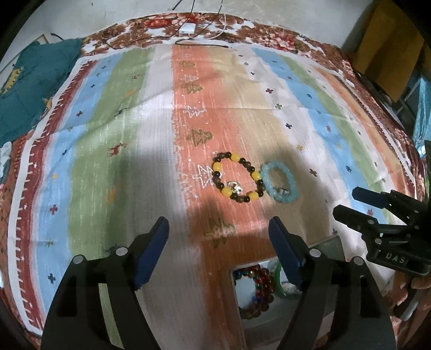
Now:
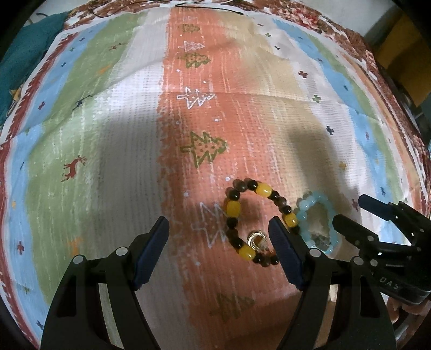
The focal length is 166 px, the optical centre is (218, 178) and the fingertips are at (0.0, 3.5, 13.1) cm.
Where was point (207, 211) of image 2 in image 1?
[202, 169]
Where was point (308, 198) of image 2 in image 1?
[268, 164]
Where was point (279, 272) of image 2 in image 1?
[251, 209]
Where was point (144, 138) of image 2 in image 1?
[164, 132]
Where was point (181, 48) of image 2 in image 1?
[183, 80]
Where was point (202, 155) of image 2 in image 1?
[198, 140]
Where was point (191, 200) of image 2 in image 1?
[193, 163]
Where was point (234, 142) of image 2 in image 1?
[217, 133]
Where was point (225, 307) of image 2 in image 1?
[215, 231]
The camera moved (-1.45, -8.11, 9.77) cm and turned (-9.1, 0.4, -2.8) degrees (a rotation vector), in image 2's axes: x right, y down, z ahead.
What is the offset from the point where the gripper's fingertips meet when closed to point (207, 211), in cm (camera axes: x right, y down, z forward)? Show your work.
Match in image 1: (202, 169)
Lens distortion: small
Corrected for the turn = (202, 169) rotated by (9.1, -0.4, 2.8) degrees = (202, 141)
Shift in y = 141 - 211 = -70 px
Pixels from centre = 141 - 178 = -37 px
Depth = (focal length * move down - pixels from centre * move ahead) / shift = (166 * (-8.11) - (-37) * 9.77) / (-70) = (-1346.26 - (-361.49)) / (-70) = -984.77 / (-70) = 14.1 cm
Right of the camera = (x - centre x) * depth / focal length = (207 - 218) * 14.1 / 166 = -0.9 cm
Down from the camera = (y - centre y) * depth / focal length = (211 - 178) * 14.1 / 166 = 2.8 cm
From the fingertips = (right, down, depth) - fingertips = (-0.9, 2.8, 14.1) - (0.0, 3.5, 13.1) = (-0.9, -0.7, 1.0) cm
Between the fingers? maybe
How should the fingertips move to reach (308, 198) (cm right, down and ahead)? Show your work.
Match in image 1: (268, 164)
Lens distortion: noticeable, but triangulation still works here
Corrected for the turn = (268, 164) rotated by (9.1, -0.4, 2.8) degrees = (269, 139)
Shift in y = 139 - 198 = -59 px
Pixels from centre = 139 - 178 = -39 px
Depth = (focal length * move down - pixels from centre * move ahead) / shift = (166 * (-8.11) - (-39) * 9.77) / (-59) = (-1346.26 - (-381.03)) / (-59) = -965.23 / (-59) = 16.4 cm
Right of the camera: about 10.0 cm
Down from the camera: about 2.3 cm
From the fingertips = (right, down, depth) - fingertips = (10.0, 2.3, 16.4) - (0.0, 3.5, 13.1) = (10.0, -1.2, 3.3) cm
Between the fingers? no
